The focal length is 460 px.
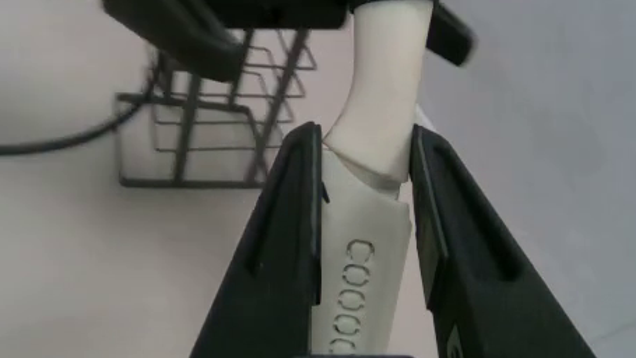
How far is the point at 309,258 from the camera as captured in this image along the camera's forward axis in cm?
8.2

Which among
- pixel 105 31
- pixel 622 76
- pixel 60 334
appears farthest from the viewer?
pixel 105 31

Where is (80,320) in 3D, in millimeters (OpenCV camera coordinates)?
(-181, 108, 358)

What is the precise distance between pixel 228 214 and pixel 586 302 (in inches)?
16.40

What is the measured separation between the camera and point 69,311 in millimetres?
360

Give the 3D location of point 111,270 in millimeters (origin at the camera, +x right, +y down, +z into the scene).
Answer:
(-173, 76, 390)

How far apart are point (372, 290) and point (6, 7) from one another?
0.637 meters

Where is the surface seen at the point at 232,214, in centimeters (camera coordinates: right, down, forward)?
(-8.6, 3.6, 47.0)

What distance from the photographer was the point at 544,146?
547mm

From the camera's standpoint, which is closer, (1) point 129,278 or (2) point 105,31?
(1) point 129,278

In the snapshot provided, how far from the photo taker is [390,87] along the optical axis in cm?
10.6

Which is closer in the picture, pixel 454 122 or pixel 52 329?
pixel 52 329

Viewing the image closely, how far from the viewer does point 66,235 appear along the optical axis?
0.396 m

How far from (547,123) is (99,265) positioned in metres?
0.506

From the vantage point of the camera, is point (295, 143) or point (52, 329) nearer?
point (295, 143)

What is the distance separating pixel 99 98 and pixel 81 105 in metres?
0.022

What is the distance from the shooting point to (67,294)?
1.204ft

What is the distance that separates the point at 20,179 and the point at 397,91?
1.379 ft

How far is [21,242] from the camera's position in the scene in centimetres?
38.0

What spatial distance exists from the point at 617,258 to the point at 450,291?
1.671 ft

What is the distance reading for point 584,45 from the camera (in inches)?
19.47

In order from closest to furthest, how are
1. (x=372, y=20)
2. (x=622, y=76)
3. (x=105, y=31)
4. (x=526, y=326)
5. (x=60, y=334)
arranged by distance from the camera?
(x=526, y=326) → (x=372, y=20) → (x=60, y=334) → (x=622, y=76) → (x=105, y=31)

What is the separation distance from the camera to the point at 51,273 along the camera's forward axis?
372 millimetres
